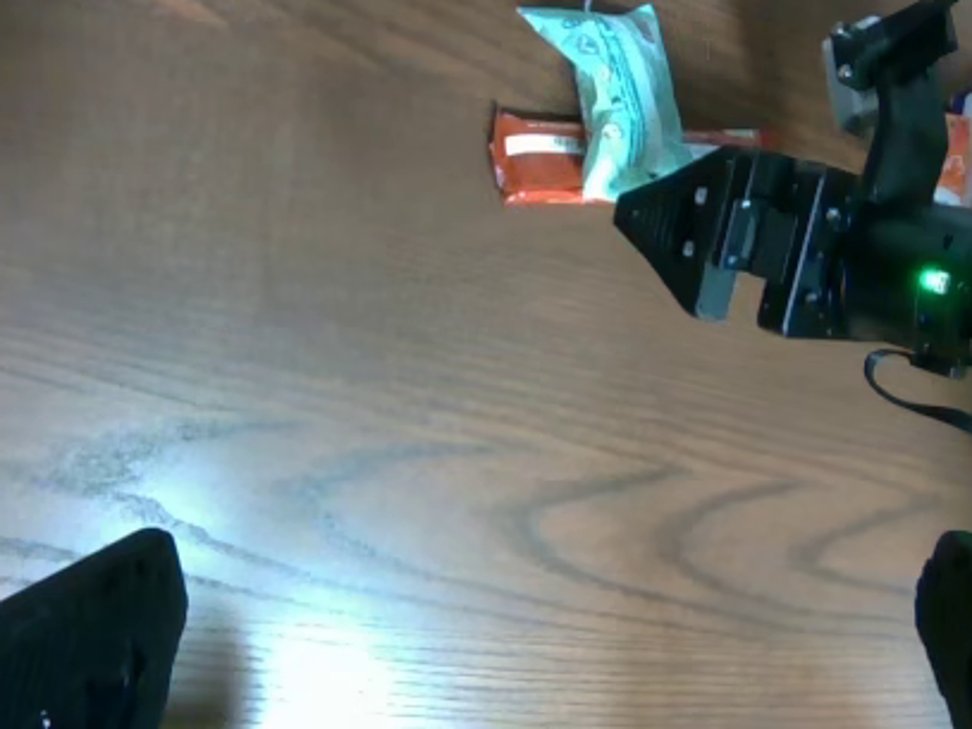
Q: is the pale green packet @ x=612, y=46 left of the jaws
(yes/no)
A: no
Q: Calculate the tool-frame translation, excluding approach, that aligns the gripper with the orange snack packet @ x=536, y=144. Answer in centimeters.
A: left by 0.5 cm, then down by 3.2 cm
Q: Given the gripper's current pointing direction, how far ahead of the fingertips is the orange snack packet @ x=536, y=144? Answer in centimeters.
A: 32.7 cm
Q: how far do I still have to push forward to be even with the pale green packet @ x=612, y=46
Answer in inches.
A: 13.0 in
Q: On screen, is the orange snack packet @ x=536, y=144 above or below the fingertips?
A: above
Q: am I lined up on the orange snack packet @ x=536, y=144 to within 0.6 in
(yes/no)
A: no
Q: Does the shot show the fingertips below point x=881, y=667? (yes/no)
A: no
